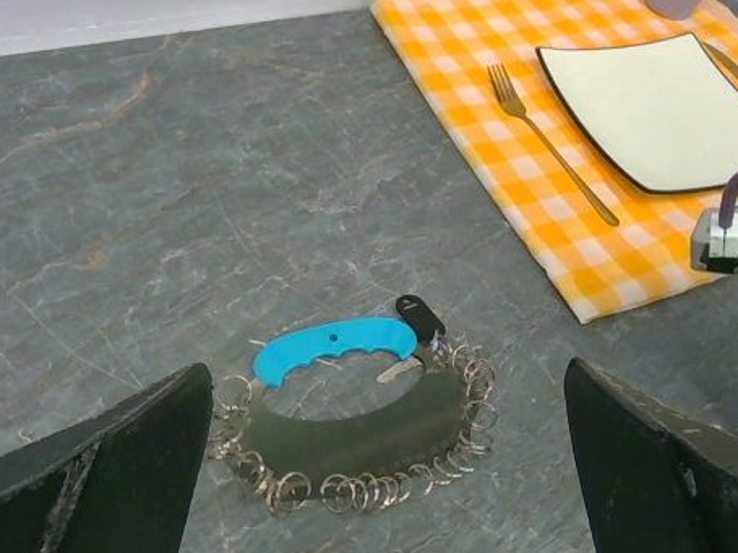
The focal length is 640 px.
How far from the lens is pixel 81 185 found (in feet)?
1.700

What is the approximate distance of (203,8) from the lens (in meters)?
0.665

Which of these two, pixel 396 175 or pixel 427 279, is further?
pixel 396 175

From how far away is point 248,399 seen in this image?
0.423m

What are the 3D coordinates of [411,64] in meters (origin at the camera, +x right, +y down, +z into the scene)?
(0.043, -0.215, 0.647)

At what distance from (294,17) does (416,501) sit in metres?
0.522

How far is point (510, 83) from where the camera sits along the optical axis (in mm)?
647

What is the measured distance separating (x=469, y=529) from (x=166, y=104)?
44.4 cm

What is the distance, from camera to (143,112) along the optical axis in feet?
1.889

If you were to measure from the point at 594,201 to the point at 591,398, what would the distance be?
1.539 feet

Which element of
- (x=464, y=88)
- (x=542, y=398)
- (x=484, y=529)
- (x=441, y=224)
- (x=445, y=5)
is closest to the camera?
(x=484, y=529)

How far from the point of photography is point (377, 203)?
1.771ft

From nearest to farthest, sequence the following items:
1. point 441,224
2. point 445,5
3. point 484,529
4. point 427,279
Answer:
1. point 484,529
2. point 427,279
3. point 441,224
4. point 445,5

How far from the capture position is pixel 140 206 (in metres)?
0.511

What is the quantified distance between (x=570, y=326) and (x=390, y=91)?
0.297 meters

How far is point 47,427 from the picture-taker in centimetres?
39.9

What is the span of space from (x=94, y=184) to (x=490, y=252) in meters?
0.325

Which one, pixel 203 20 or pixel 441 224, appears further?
pixel 203 20

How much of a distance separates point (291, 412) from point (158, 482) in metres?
0.311

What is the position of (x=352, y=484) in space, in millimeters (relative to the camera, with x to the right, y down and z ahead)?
(-10, 130, 394)

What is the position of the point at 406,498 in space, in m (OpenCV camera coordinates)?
(0.023, 0.139, 0.393)

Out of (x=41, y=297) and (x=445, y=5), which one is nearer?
(x=41, y=297)

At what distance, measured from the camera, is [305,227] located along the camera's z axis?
20.31 inches
